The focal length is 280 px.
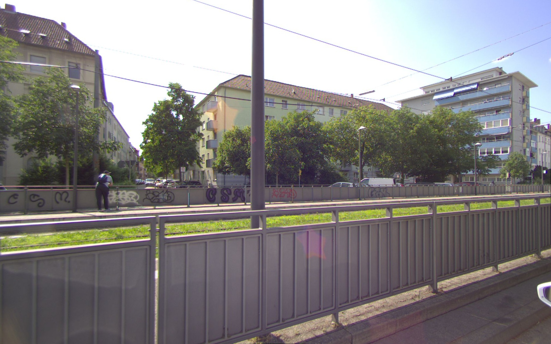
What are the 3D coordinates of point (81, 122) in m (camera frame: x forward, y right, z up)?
(17.44, -12.09, 3.06)

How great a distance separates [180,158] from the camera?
40.6 metres

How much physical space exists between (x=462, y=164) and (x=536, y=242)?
42.3 metres

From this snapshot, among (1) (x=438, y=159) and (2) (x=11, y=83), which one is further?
(1) (x=438, y=159)

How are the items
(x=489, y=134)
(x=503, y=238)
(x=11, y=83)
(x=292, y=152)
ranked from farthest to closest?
(x=489, y=134), (x=11, y=83), (x=292, y=152), (x=503, y=238)

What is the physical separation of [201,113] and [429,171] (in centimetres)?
3762

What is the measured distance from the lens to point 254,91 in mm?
2171

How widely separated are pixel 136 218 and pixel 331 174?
25.6 metres

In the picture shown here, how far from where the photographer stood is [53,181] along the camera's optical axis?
20.6 metres

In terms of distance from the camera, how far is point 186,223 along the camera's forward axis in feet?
31.2

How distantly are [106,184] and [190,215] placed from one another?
3832mm

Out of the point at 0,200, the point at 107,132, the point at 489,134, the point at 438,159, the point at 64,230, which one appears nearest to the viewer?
the point at 64,230

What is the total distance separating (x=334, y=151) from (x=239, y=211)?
2483 cm

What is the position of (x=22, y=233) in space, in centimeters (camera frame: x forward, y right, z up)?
(780, -704, -157)

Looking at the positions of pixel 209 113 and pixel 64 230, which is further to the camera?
pixel 209 113

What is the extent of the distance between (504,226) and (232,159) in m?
26.3

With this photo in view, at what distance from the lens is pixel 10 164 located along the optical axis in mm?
28927

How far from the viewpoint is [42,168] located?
2045cm

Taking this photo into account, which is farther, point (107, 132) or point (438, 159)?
point (107, 132)

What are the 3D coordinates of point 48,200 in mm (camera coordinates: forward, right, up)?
(10449, -8480, -935)

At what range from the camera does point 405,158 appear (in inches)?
1487

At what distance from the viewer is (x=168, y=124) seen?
3986 cm

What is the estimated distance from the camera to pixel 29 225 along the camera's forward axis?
8.29 meters
